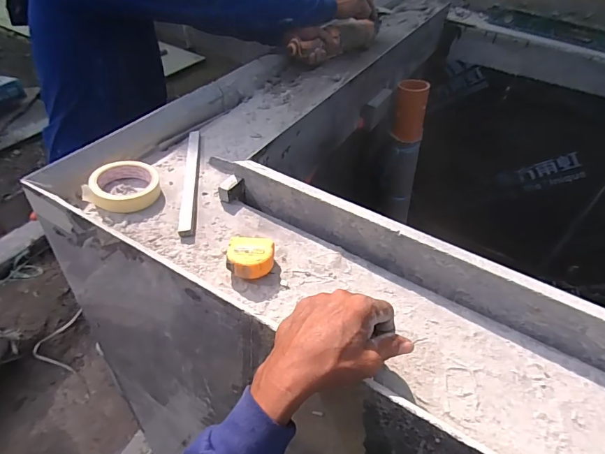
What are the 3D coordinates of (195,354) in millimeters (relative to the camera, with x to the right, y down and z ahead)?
(-146, 175, 554)

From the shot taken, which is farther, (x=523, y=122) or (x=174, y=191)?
(x=523, y=122)

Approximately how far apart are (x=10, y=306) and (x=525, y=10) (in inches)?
85.65

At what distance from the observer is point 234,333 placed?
0.461 metres

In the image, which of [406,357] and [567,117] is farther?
[567,117]

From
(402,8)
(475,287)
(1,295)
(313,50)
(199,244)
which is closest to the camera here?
(475,287)

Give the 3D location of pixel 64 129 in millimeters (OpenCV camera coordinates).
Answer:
(-561, -230, 952)

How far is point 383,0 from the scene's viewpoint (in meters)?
1.502

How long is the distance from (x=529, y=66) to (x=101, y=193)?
1397 mm

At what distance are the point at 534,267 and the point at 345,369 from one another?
65.84 inches

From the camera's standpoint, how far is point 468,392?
1.408 ft

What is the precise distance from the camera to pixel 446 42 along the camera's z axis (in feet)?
4.667

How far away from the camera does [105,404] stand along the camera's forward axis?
4.648ft

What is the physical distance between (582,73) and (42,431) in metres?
2.133

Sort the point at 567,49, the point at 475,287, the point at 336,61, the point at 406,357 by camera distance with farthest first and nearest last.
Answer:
1. the point at 567,49
2. the point at 336,61
3. the point at 475,287
4. the point at 406,357

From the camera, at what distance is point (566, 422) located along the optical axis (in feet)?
1.361

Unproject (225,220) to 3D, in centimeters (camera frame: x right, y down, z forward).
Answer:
(-11.3, -1.0, 58.8)

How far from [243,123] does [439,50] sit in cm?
99.6

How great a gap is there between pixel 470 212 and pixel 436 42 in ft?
2.393

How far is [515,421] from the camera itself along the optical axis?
0.410m

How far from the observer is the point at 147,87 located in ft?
3.362

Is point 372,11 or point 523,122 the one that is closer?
point 372,11

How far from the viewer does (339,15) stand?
950 mm
